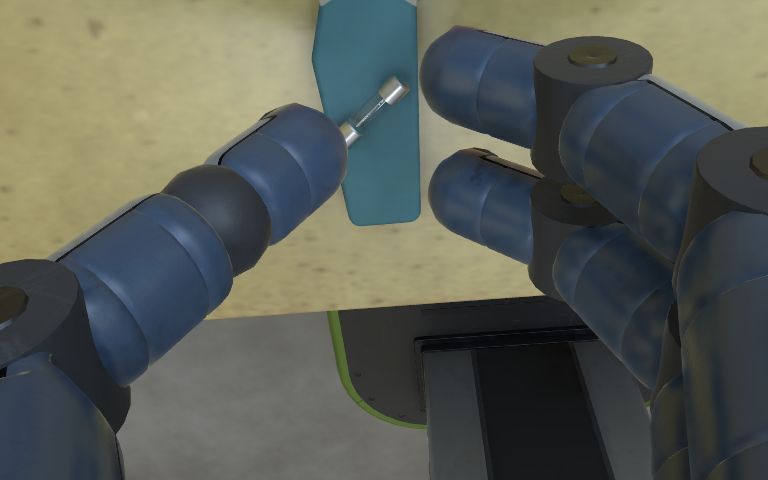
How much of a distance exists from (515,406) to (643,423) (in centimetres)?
13.8

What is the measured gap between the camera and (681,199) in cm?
7.8

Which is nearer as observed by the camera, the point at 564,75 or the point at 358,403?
the point at 564,75

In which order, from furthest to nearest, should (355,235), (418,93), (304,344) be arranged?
(304,344), (355,235), (418,93)

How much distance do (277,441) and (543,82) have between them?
4.618 feet

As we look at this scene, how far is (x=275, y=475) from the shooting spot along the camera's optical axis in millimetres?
1482

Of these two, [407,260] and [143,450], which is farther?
[143,450]

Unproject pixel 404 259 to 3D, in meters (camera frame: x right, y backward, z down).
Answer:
(0.006, -0.195, 0.005)

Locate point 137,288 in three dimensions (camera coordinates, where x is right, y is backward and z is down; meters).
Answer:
(-0.031, -0.090, 0.006)

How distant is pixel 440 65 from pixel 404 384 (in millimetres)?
870

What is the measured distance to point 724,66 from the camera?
163 mm

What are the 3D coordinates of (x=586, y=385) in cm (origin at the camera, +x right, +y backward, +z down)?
(23.5, -82.2, 16.9)

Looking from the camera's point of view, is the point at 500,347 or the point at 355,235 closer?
the point at 355,235

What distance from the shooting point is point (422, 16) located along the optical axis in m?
0.156

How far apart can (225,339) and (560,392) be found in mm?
653

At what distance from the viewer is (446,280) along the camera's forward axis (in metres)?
0.200

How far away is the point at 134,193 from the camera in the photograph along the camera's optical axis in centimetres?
18.3

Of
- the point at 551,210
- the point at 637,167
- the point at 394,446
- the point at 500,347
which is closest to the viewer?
the point at 637,167

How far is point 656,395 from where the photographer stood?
0.094 meters

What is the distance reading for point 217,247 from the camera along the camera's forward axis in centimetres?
9.9

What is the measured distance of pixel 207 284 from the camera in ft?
0.325

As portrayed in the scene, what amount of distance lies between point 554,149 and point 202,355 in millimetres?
1248
